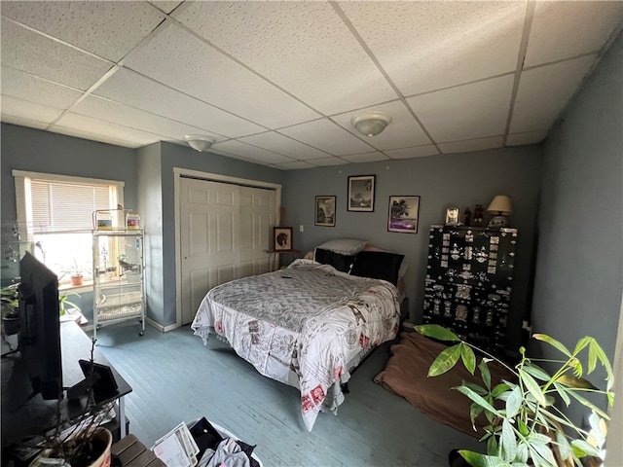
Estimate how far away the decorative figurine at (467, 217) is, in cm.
293.6
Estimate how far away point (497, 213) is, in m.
2.66
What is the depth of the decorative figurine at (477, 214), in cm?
284.2
